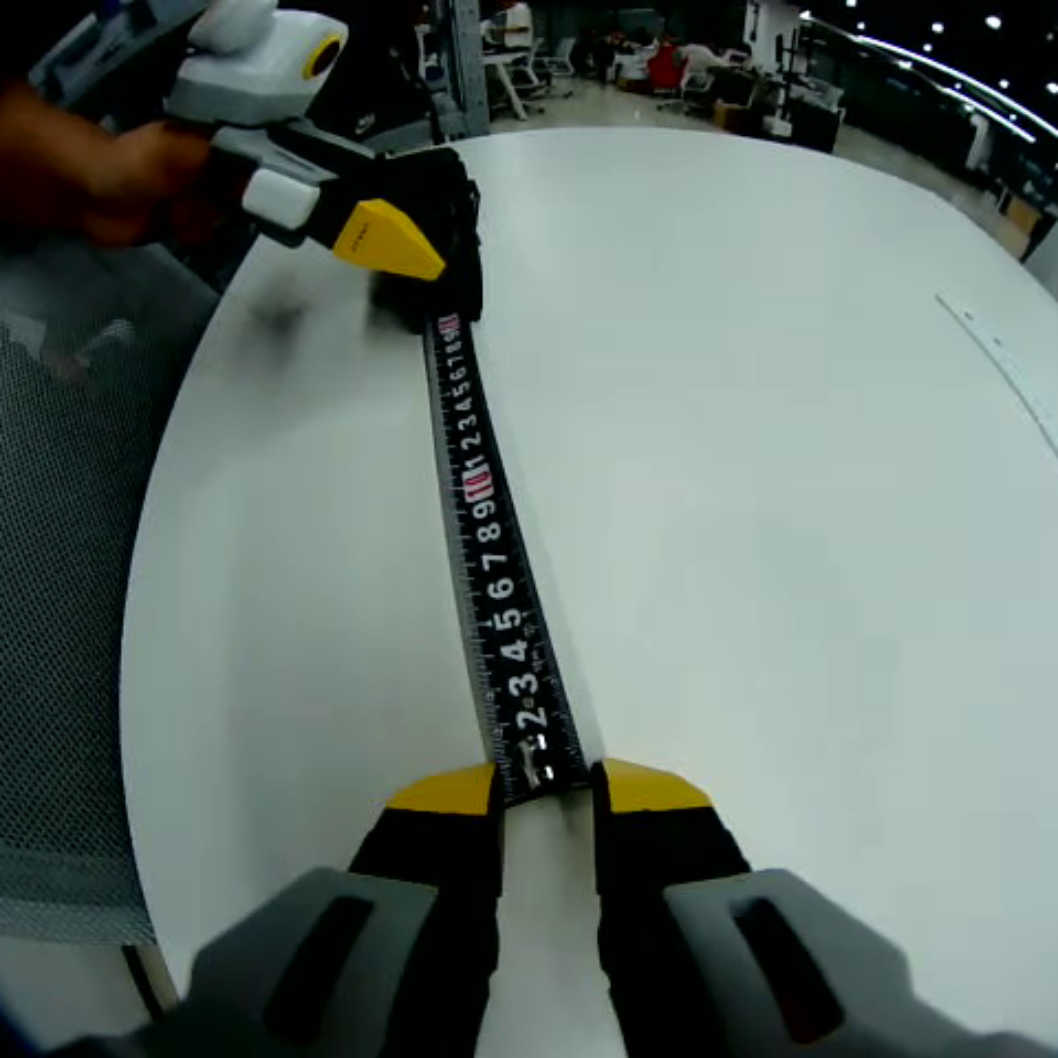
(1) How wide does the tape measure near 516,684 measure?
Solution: about 0.9 inches
